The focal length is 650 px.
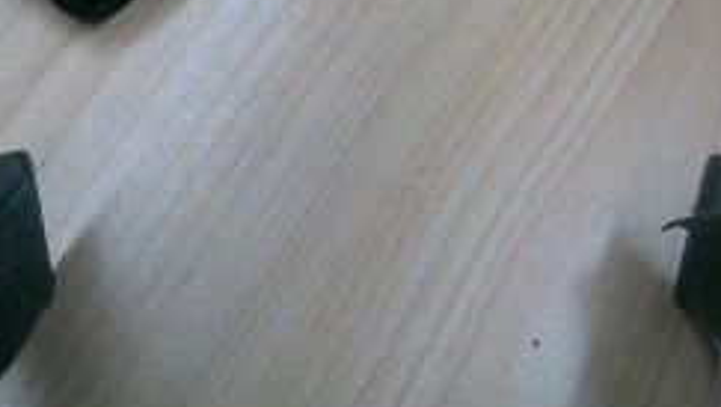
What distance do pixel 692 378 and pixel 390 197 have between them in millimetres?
51

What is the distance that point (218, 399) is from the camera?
90 mm

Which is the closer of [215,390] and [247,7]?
[215,390]

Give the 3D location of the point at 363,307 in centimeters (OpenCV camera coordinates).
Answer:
(0.0, 1.5, 9.6)

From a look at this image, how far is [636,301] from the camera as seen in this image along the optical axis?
3.91 inches

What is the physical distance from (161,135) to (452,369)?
58mm

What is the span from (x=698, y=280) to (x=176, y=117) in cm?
8.0

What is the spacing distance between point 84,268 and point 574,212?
7.6cm

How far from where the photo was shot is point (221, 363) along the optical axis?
0.300ft

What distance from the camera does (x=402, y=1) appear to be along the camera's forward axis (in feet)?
0.381

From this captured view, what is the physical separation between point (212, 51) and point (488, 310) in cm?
6.3

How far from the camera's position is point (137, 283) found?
94 mm

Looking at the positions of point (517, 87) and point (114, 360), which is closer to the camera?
point (114, 360)

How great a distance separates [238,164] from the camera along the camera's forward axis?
103 mm

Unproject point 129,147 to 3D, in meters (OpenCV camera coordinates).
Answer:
(-0.038, -0.009, 0.102)

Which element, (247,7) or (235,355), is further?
(247,7)

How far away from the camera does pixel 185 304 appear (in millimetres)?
94

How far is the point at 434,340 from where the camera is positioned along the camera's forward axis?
9.5 cm

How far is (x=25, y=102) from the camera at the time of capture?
0.104 metres

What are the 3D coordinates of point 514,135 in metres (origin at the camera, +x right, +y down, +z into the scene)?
(0.025, -0.011, 0.108)

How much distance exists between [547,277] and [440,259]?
0.016 meters
